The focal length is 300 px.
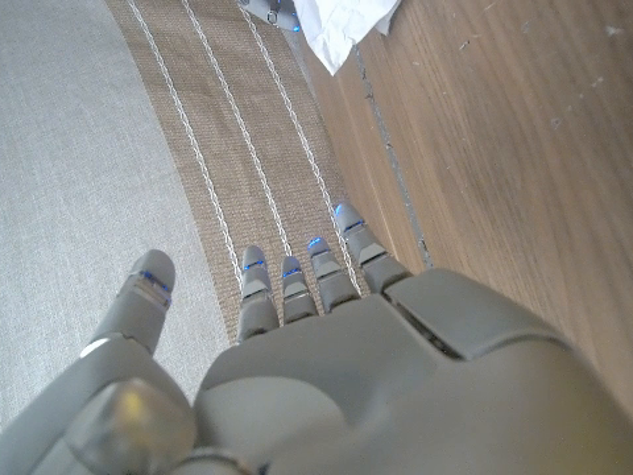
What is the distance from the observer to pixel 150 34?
0.629 metres

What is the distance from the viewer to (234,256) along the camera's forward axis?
1.829 ft

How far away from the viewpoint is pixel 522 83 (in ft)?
0.530

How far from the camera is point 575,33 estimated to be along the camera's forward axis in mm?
133

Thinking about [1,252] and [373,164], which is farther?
[1,252]

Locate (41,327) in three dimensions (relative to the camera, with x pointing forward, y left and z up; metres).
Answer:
(0.519, 0.530, -0.160)

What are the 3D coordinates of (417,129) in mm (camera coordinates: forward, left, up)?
(272, -87, 87)

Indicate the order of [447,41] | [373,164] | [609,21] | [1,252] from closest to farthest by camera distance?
[609,21]
[447,41]
[373,164]
[1,252]

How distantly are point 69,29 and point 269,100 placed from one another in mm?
478

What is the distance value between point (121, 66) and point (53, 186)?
276mm

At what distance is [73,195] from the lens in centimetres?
56.0

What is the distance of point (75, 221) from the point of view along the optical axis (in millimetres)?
553

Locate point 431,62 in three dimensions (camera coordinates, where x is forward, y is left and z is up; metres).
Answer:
(0.226, -0.083, 0.117)

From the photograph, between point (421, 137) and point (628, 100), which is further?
point (421, 137)

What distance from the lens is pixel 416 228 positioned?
1.092ft

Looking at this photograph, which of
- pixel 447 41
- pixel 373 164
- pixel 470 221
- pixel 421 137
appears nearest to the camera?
pixel 447 41

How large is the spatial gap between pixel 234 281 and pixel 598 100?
515 mm

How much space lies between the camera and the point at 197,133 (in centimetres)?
59.3

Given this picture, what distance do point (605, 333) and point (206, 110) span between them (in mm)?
647

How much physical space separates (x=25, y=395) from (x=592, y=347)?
79.6 cm

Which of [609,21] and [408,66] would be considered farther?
[408,66]

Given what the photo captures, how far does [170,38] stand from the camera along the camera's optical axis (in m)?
0.630

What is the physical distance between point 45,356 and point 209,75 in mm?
606
